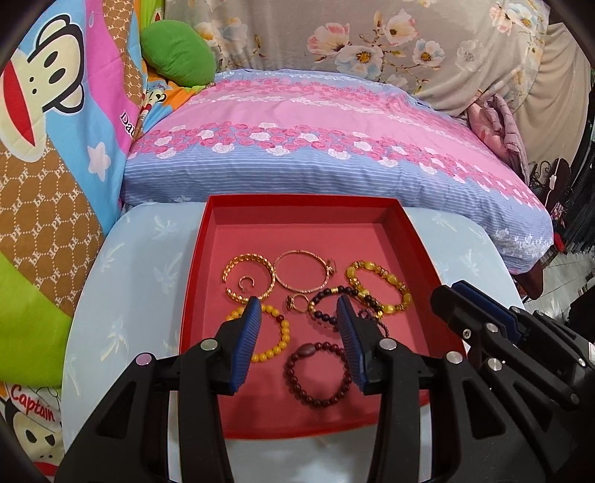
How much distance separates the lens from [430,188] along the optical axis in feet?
1.190

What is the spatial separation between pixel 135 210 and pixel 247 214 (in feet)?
0.641

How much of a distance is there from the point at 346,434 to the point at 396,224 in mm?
250

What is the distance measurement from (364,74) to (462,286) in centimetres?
109.9

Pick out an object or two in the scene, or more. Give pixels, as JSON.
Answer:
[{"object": "maroon bead bracelet", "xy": [316, 372]}, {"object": "yellow stone bracelet", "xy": [376, 279]}, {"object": "gold chain bracelet", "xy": [238, 260]}, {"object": "thin gold bangle", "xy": [301, 271]}, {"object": "dark bead strand", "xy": [335, 297]}, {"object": "green cushion", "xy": [179, 56]}]

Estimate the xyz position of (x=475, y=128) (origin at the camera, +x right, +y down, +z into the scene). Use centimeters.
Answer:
(88.7, -56.5, 78.0)

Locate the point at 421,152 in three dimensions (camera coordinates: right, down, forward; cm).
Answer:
(28.3, -20.2, 44.0)

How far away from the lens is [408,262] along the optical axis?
0.827ft

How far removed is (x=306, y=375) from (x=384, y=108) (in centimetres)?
79.0

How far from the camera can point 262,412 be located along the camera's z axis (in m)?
0.153

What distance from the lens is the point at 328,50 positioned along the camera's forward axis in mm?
733

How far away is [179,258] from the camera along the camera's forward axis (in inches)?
9.76

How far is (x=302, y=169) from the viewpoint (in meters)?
0.339

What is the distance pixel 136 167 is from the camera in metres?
0.305

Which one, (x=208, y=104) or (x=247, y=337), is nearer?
(x=247, y=337)

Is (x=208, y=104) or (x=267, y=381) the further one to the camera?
(x=208, y=104)

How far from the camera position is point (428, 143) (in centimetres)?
49.4

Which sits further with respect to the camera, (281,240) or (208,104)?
(208,104)
